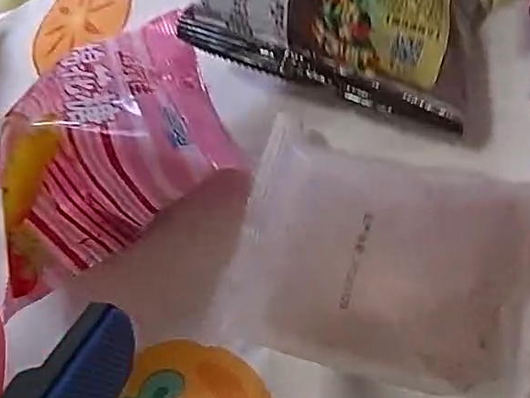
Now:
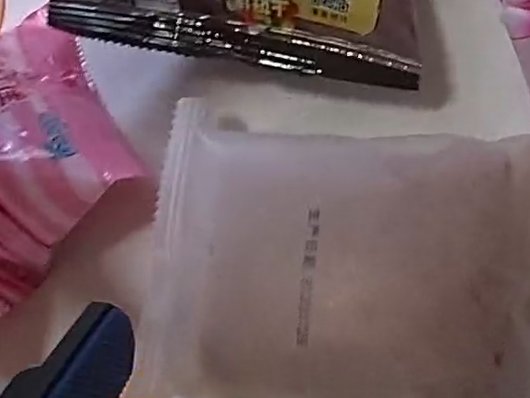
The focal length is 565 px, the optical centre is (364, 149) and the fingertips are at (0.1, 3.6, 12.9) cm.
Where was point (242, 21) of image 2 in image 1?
[335, 62]
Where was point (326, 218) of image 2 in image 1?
[376, 221]
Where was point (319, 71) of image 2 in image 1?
[389, 109]
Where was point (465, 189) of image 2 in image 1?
[479, 218]
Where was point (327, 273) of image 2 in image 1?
[369, 261]
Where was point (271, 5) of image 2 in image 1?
[359, 54]
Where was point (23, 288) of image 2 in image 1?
[123, 241]
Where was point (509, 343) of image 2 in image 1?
[493, 335]
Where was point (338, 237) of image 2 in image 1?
[382, 236]
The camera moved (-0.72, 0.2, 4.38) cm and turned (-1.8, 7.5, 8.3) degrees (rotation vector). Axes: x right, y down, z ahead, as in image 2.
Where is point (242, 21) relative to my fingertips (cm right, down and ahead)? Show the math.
In image 1: (335, 62)
Lens distortion: too large to triangulate
Estimated depth ≈ 14.6 cm
Right of the camera ≈ -3.3 cm
Down from the camera ≈ -3.4 cm
From the fingertips = (right, down, depth) - fingertips = (-3.3, -3.4, 14.6) - (0.1, 3.6, 12.9) = (-3.4, -7.0, 1.7) cm
Would the fingertips close on that exact spot? no
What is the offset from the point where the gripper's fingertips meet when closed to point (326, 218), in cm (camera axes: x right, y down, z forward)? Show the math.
In image 1: (376, 221)
Lens distortion: small
With the camera's turn undone = (376, 221) rotated by (1.8, -7.5, -8.3) degrees = (311, 206)
Shift in x = 311 - 326 = -15 px
Pixels from centre = 311 - 364 = -53 px
Depth = (focal length * move right - pixels from centre * move ahead) / shift = (565 * (-0.72) - (-53) * 4.38) / (-15) = (-406.8 - (-232.14)) / (-15) = -174.66 / (-15) = 11.6 cm
Right of the camera = (x - centre x) * depth / focal length = (326 - 364) * 11.6 / 565 = -0.8 cm
Down from the camera = (y - centre y) * depth / focal length = (218 - 149) * 11.6 / 565 = 1.4 cm
From the fingertips = (right, down, depth) - fingertips = (-0.8, 1.4, 11.6) - (0.1, 3.6, 12.9) = (-0.9, -2.2, -1.3) cm
Would the fingertips close on that exact spot? no
